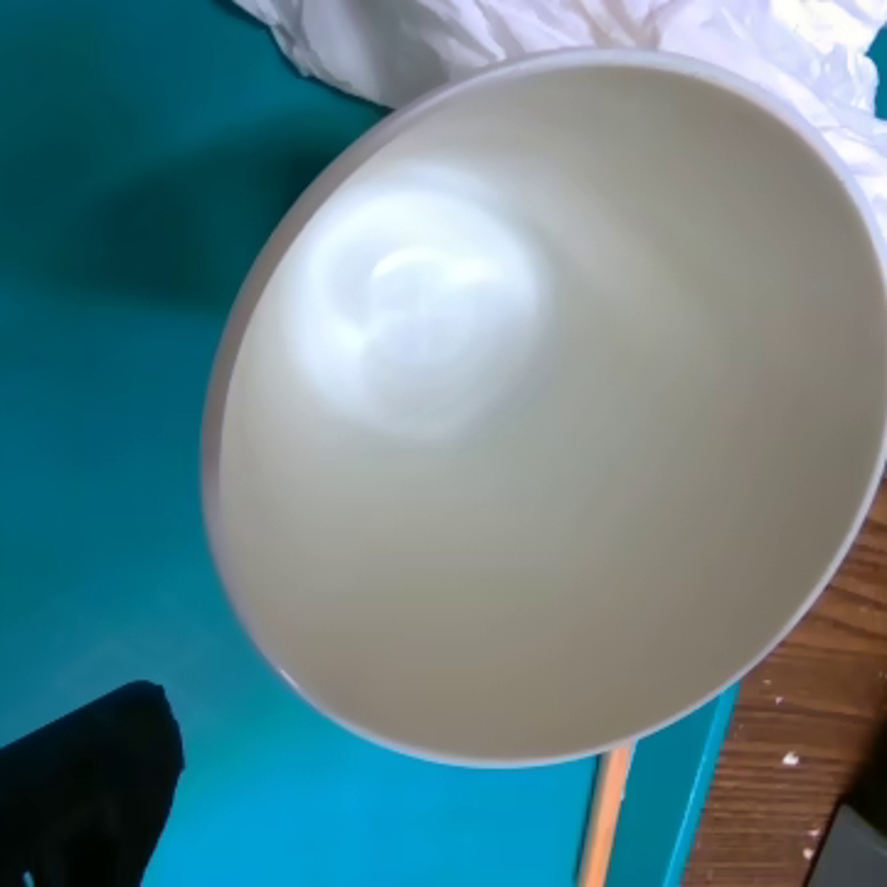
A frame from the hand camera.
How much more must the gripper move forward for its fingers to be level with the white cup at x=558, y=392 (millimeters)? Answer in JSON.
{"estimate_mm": 51}

